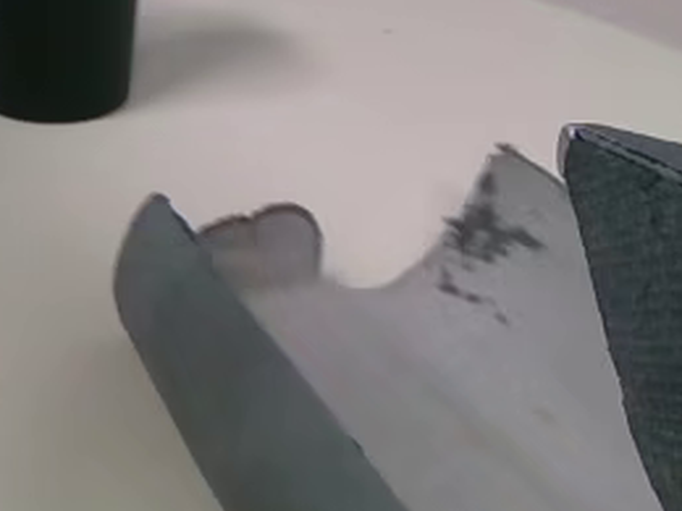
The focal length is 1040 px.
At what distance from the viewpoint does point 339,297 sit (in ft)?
0.928

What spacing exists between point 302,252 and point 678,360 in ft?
0.641

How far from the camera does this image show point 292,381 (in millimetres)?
200

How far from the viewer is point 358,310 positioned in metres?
0.279

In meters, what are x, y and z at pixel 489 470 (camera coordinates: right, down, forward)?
(0.031, 0.045, 0.233)

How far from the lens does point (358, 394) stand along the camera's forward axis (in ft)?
0.809

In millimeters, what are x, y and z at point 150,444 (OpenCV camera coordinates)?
(-41, 41, 227)

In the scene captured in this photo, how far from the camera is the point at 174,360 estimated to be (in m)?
0.233

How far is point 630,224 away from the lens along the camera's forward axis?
9.4cm

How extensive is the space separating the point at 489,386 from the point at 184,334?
0.077m

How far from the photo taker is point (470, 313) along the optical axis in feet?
0.936

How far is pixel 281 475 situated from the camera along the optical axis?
7.73 inches

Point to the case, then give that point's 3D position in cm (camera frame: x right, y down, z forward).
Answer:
(436, 357), at (2.3, 2.4, 26.6)
